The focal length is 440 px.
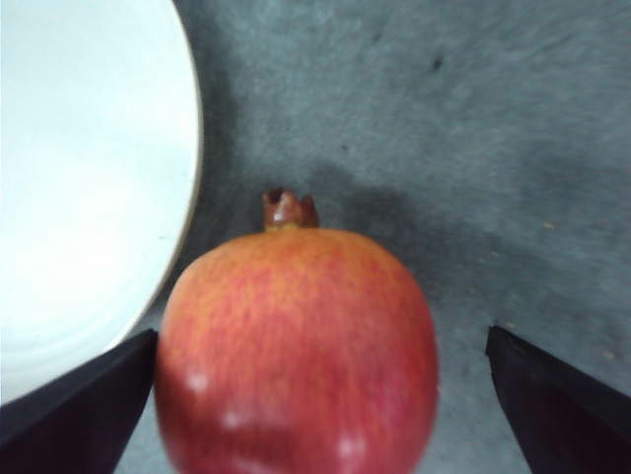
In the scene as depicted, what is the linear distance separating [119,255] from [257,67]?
89 millimetres

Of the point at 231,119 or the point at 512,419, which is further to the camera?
the point at 231,119

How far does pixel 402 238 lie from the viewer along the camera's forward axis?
0.158 m

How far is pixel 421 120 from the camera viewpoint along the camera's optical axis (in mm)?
158

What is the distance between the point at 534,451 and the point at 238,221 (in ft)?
0.389

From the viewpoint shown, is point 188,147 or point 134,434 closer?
point 134,434

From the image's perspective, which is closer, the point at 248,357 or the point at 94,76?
the point at 248,357

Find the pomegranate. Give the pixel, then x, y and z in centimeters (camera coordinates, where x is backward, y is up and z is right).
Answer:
(296, 346), at (-9.2, -2.3, -0.6)

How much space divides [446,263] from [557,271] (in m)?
0.036

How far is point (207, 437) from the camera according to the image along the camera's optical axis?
89mm

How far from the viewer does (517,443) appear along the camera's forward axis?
10.0 cm

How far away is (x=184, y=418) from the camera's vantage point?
0.300ft

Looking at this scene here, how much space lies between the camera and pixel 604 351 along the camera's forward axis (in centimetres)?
14.6

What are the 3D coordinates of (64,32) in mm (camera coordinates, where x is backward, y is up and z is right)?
(-181, 83, -105)

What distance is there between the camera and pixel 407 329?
10.4cm

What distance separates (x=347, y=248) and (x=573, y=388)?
0.181 feet

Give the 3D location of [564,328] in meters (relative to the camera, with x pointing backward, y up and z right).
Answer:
(-0.148, -0.031, 0.080)

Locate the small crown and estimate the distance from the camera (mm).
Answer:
(289, 209), 119 mm

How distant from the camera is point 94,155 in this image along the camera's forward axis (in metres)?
0.178
